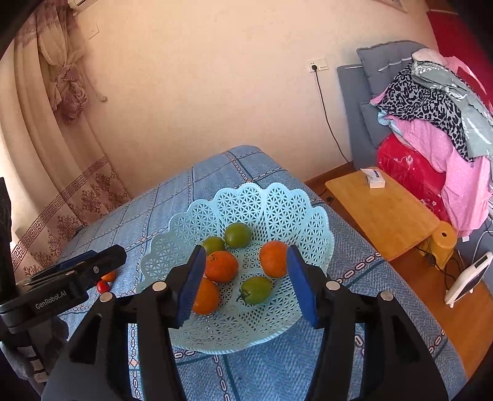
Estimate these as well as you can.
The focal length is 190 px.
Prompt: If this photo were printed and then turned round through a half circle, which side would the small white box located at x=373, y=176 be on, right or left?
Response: Left.

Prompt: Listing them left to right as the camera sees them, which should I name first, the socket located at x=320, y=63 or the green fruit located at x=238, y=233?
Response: The green fruit.

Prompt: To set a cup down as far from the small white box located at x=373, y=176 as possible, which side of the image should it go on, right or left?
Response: Left.

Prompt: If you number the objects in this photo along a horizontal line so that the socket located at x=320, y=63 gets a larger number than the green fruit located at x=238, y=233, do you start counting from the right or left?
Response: Left.

